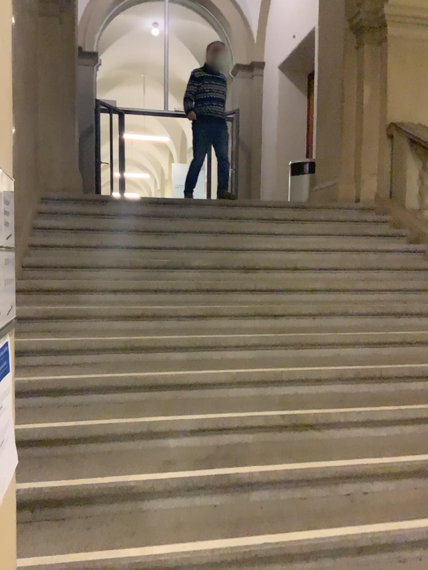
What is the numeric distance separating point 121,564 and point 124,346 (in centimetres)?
145

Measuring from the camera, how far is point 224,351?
3.33 m

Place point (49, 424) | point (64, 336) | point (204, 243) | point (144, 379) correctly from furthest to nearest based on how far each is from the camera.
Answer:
point (204, 243) → point (64, 336) → point (144, 379) → point (49, 424)

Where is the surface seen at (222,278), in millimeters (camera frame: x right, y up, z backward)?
(62, 46, -4055)

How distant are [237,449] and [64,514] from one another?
0.85 metres

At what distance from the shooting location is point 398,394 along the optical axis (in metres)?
3.08

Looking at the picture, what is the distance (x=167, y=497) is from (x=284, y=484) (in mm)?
550

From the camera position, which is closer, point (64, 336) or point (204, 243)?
point (64, 336)

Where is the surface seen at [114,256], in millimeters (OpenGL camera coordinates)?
(-779, 224, -4164)

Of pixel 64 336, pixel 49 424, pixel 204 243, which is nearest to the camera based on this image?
pixel 49 424

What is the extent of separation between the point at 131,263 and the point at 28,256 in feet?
2.51

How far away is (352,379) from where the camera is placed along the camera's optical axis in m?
3.18

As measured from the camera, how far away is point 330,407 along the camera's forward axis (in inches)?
116

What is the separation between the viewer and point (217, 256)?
4.38m

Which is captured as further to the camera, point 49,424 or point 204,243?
point 204,243

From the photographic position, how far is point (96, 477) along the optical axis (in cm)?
232

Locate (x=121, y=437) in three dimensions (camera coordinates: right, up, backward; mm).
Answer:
(-451, -744, -2606)

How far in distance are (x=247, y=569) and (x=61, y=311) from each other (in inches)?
78.9

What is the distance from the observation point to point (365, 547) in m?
2.20

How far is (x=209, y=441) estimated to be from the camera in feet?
8.64

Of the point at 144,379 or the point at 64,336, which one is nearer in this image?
the point at 144,379

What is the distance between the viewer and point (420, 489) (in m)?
2.49

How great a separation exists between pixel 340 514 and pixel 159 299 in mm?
1898
